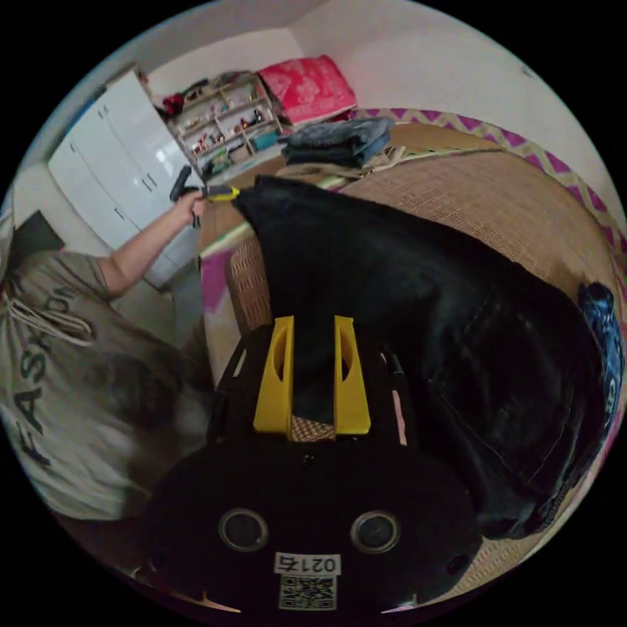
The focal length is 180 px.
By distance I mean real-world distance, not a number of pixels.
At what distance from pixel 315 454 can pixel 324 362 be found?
0.155 m

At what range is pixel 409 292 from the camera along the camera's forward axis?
0.231 metres

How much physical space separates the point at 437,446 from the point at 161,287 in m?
3.254

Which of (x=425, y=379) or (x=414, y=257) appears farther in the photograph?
(x=414, y=257)

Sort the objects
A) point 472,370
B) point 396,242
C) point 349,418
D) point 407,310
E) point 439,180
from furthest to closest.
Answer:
point 439,180 > point 396,242 > point 407,310 > point 472,370 > point 349,418

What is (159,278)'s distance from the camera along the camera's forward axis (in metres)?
2.098

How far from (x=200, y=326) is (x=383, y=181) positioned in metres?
0.747

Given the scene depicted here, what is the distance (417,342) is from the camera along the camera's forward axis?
7.61 inches

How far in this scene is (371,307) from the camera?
23.6 centimetres

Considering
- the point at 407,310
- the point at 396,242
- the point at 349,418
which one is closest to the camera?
the point at 349,418

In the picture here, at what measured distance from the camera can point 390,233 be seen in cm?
30.7

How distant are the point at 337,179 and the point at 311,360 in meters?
0.581

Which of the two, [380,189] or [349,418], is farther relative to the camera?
[380,189]

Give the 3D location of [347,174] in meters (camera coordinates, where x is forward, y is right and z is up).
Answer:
(0.474, 0.105, 0.456)

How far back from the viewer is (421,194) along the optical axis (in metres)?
0.364

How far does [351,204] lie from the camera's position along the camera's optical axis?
1.293 ft

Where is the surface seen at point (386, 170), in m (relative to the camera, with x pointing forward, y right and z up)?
(0.465, 0.239, 0.489)

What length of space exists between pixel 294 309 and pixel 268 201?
451 millimetres

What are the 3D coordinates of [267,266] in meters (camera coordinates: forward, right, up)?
(0.342, -0.091, 0.102)

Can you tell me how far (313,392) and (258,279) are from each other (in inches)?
9.82

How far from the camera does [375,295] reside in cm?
24.5

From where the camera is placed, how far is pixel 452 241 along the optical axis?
0.255 metres
